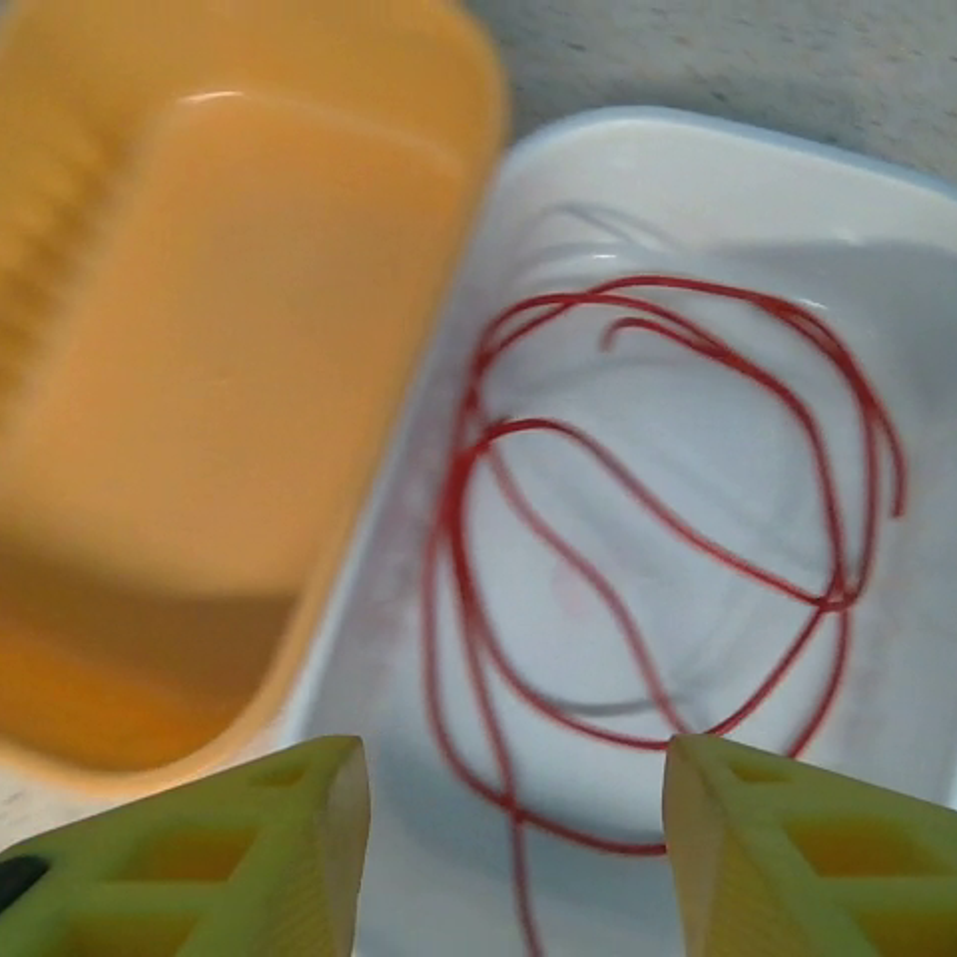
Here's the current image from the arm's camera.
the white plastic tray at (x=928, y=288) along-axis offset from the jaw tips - 17.0 centimeters.
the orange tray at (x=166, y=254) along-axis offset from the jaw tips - 22.4 centimeters.
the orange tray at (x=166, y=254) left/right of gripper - Left.
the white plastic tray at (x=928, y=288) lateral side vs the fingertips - Right.
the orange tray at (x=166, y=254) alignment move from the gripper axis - 12.6 centimeters left, 2.3 centimeters up.
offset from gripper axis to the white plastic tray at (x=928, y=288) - 12.7 centimeters right, 2.2 centimeters up.
